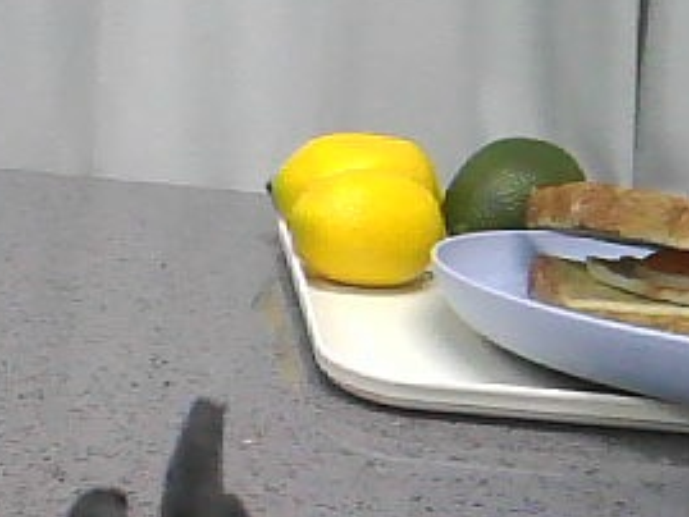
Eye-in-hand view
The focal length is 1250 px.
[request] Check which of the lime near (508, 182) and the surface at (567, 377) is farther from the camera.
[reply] The lime near (508, 182).
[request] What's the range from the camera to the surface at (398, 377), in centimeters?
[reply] I'd say 49.4 cm.
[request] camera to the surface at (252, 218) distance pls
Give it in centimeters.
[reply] Its depth is about 72.9 cm.
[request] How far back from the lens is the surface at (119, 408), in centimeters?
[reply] Approximately 42.8 cm.
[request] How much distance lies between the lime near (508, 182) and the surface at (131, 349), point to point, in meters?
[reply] Around 0.246 m, point to point.
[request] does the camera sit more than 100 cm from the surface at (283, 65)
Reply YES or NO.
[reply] NO
